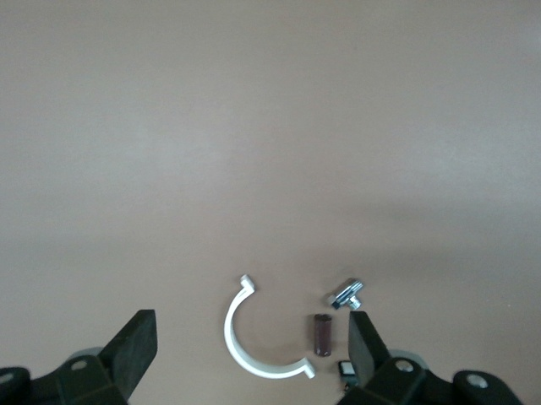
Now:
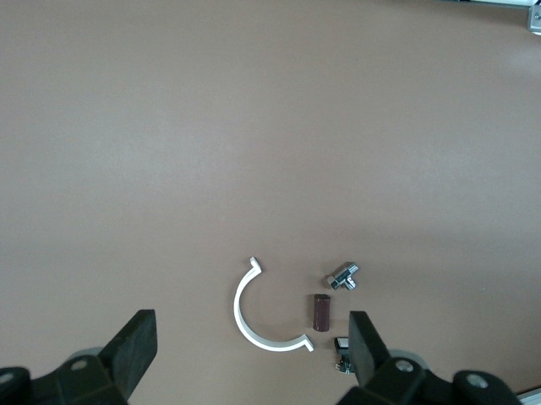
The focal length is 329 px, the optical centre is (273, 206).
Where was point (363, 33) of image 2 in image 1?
[363, 17]
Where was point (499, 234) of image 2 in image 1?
[527, 244]
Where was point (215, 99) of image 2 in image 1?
[197, 101]
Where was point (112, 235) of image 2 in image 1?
[93, 253]
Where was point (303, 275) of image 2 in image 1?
[302, 294]
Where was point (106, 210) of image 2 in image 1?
[84, 226]
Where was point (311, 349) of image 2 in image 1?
[311, 376]
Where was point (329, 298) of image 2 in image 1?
[330, 319]
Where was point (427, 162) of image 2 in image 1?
[441, 164]
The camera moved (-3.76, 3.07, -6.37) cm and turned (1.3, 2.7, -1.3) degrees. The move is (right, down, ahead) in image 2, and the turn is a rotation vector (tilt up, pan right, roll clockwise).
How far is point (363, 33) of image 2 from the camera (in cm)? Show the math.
Match in image 1: (363, 17)
Lens distortion: small
Corrected for the turn = (363, 17) rotated by (-1.3, -2.7, 1.3) degrees = (350, 31)
Shift in x = 350 − 363 = -13 px
Pixels from centre = 350 − 273 = 77 px
Depth = (focal length × move right − pixels from centre × move ahead) ÷ shift = (329 × (-3.76) − 77 × (-6.37)) ÷ (-13) = (-1237.04 − (-490.49)) ÷ (-13) = -746.55 ÷ (-13) = 57.4 cm
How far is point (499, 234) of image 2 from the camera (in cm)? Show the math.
Match in image 1: (527, 244)
Lens distortion: small
Corrected for the turn = (527, 244) rotated by (-1.3, -2.7, 1.3) degrees = (503, 256)
Shift in y = 256 − 234 = 22 px
Pixels from centre = 256 − 206 = 50 px
Depth = (focal length × move down − pixels from centre × move ahead) ÷ shift = (329 × 3.07 − 50 × (-6.37)) ÷ 22 = (1010.03 − (-318.5)) ÷ 22 = 1328.53 ÷ 22 = 60.4 cm
